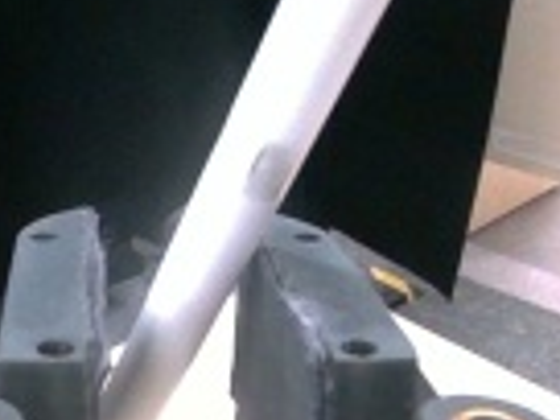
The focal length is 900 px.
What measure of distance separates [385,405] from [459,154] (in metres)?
1.45

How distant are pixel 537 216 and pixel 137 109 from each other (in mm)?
1035

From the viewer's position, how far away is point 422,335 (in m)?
0.62

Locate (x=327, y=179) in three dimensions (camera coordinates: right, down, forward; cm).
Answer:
(8.0, -5.7, 173.7)

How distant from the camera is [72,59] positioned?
147.8 centimetres

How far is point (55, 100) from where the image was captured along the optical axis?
148.3 cm

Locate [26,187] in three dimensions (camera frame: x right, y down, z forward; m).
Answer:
(-0.438, -0.040, 1.505)

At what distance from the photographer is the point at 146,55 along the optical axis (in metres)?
1.60

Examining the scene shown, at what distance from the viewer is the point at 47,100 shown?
1.47m

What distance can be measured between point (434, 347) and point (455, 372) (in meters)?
0.03

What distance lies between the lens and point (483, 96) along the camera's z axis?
4.713 feet

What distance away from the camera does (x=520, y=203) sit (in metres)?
2.26

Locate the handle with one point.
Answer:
[290,125]

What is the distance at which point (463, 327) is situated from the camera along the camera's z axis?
5.913 ft
